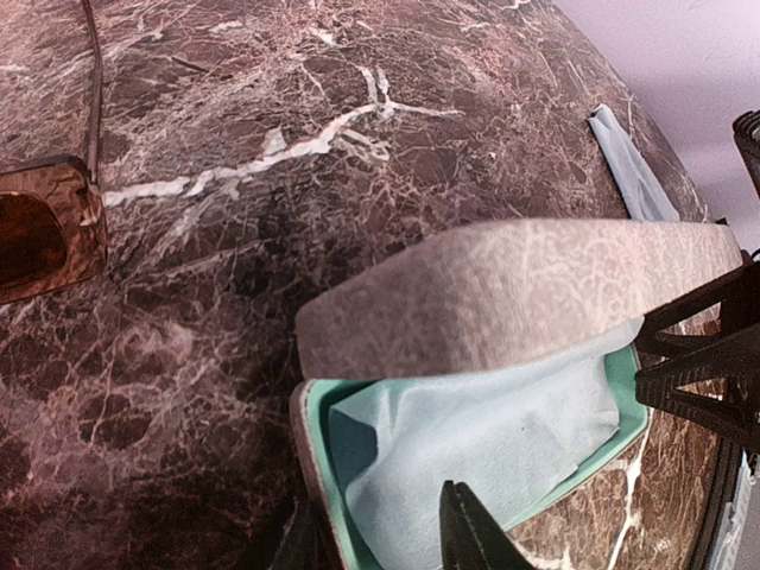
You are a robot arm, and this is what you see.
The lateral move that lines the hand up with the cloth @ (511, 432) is two inches to the right.
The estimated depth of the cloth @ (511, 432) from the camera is five inches.
